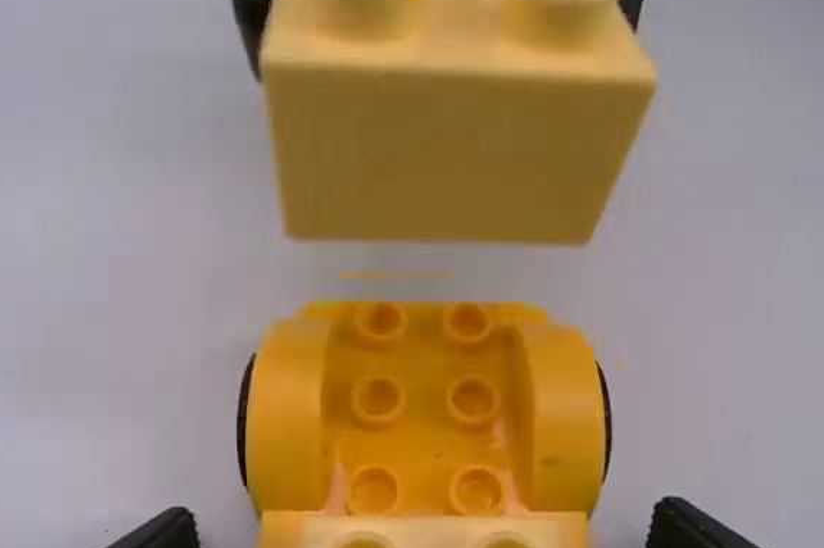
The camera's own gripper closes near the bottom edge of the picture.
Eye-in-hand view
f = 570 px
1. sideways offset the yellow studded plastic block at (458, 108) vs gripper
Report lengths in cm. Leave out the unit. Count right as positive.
0.3
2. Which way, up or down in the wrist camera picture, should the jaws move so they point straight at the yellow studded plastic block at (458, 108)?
up
